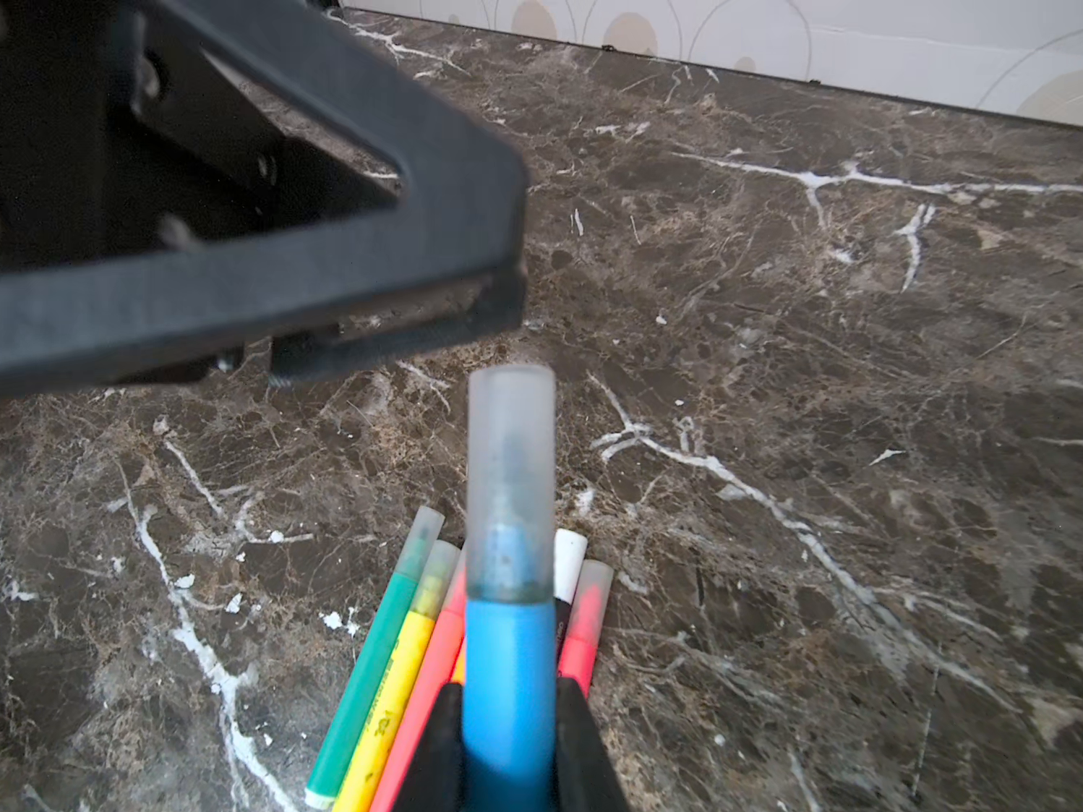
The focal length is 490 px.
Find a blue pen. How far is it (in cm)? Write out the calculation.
Location: (508, 691)
Edges: (465, 616), (554, 616)
Apparent size = 554 - 465 = 89 px
True size ≈ 1.4 cm
Distance = focal length * true size / apparent size = 490 * 1.4 / 89 = 7.7 cm
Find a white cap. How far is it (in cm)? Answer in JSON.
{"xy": [571, 544], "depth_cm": 24.0}
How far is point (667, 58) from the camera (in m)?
0.458
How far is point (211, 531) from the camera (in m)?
0.301
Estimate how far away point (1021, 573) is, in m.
0.212
